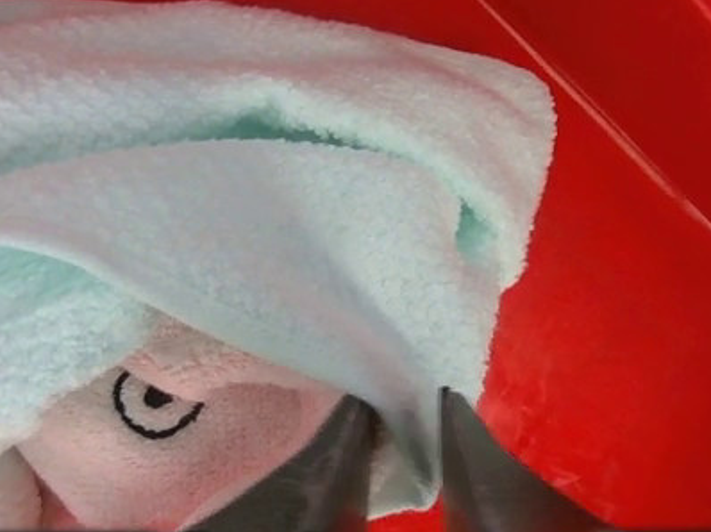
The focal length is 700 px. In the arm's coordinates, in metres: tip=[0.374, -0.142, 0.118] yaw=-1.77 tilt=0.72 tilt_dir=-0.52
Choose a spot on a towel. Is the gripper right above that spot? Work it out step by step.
Towel: pixel (277, 202)
Where the gripper would land: (402, 408)
Offset right in the image ≈ -0.024 m
Offset up in the image ≈ 0.044 m
Image right, in the arm's axes = (cos(yaw), sin(yaw)) = (cos(-1.77), sin(-1.77)) = (-0.198, -0.980)
Image up, in the arm's axes = (-sin(yaw), cos(yaw)) = (0.980, -0.198)
Move = offset right × image right + offset up × image up = -0.024 × (-0.198, -0.980) + 0.044 × (0.980, -0.198) = (0.048, 0.015) m
Target = tip + move = (0.374, -0.142) + (0.048, 0.015) = (0.422, -0.127) m
Length of the move = √(0.048² + 0.015²) = 0.050 m
Lined up (within 0.02 m)? 0.050 ≥ 0.02, so no
